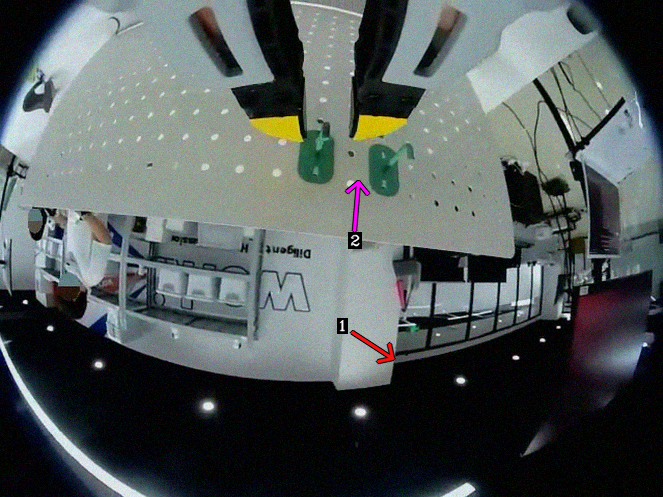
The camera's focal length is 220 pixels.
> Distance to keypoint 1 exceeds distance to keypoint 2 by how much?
2274 mm
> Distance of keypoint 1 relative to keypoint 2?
2785 mm
